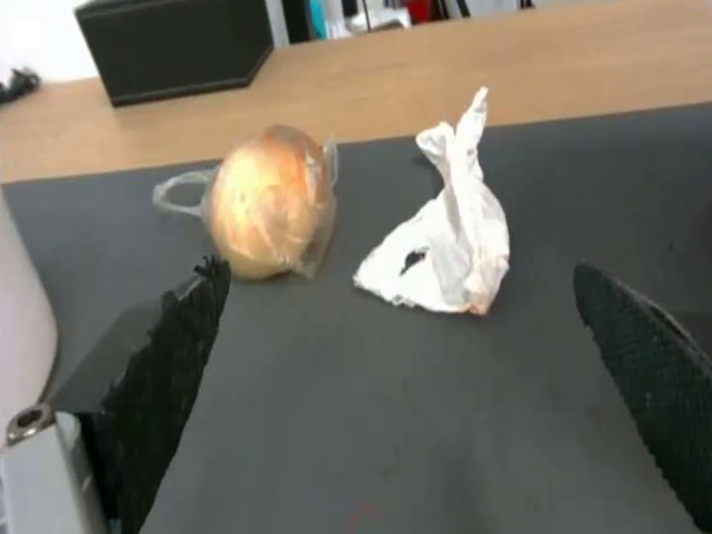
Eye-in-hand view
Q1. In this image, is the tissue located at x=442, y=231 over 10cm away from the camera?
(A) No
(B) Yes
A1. (B)

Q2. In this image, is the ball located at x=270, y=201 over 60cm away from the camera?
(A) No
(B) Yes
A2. (A)

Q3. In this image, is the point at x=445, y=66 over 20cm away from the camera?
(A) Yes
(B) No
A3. (A)

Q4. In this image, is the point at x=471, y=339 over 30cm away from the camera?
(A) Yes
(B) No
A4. (B)

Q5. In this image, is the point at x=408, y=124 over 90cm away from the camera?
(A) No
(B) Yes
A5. (A)

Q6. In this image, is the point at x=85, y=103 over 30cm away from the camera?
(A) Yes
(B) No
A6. (A)

